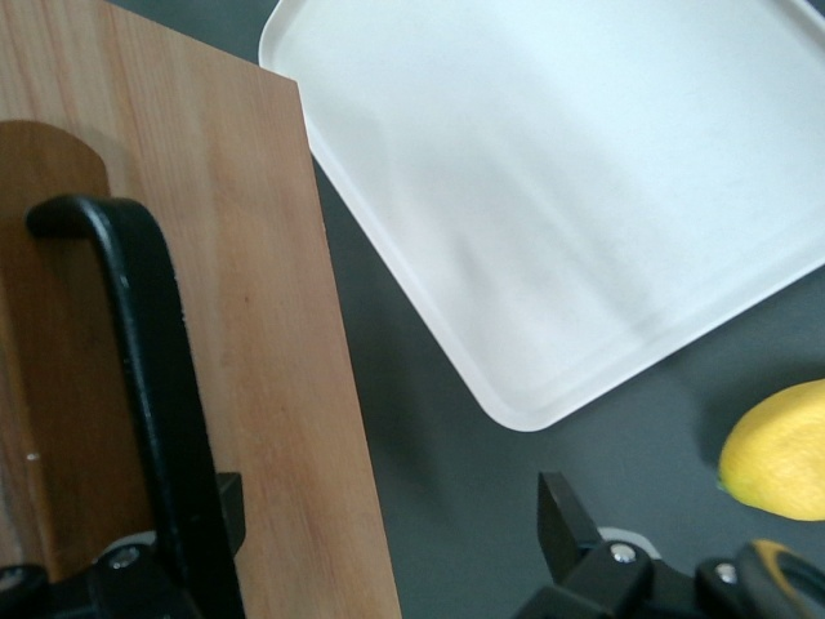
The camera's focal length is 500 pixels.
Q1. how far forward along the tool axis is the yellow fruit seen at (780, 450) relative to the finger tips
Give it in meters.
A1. ~0.080 m

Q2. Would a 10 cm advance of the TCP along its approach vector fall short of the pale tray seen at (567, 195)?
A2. yes

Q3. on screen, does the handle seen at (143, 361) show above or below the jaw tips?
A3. above

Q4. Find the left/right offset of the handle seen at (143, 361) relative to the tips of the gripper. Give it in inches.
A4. 1.9 in to the left

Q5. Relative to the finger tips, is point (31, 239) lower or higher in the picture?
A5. higher

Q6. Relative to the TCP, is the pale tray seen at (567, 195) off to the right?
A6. yes

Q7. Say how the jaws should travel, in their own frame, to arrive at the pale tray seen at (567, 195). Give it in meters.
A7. 0.101 m to the right, 0.104 m up and 0.166 m forward

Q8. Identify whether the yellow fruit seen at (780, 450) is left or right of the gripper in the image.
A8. right

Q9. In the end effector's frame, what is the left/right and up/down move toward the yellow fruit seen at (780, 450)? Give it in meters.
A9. 0.183 m to the right and 0.025 m down

